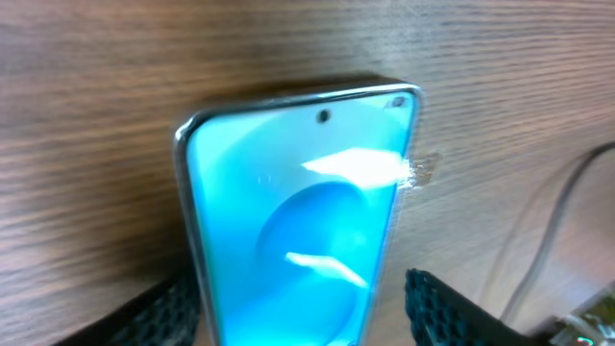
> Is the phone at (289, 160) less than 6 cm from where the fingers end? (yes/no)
yes
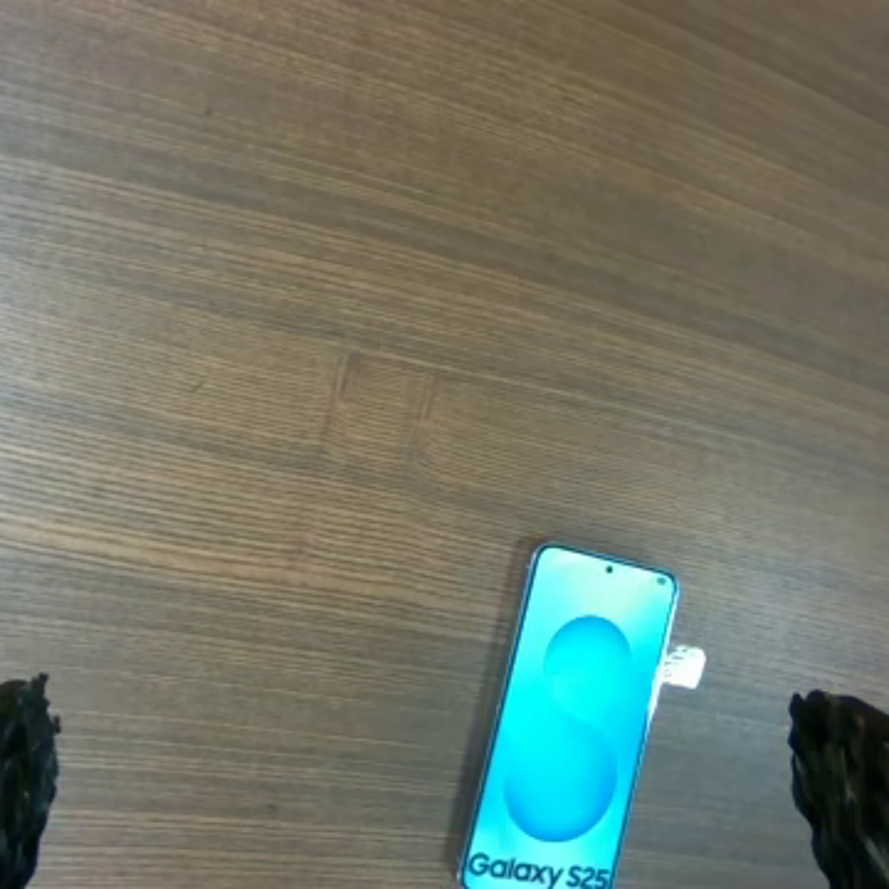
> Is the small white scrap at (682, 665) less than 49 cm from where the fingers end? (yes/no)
yes
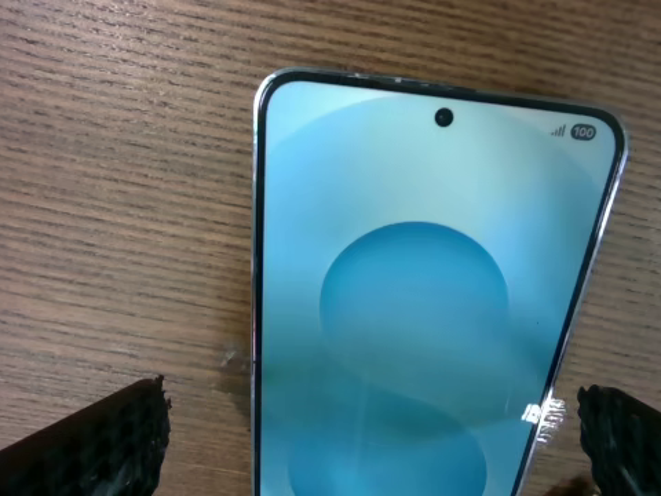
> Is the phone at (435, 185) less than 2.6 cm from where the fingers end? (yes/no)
no
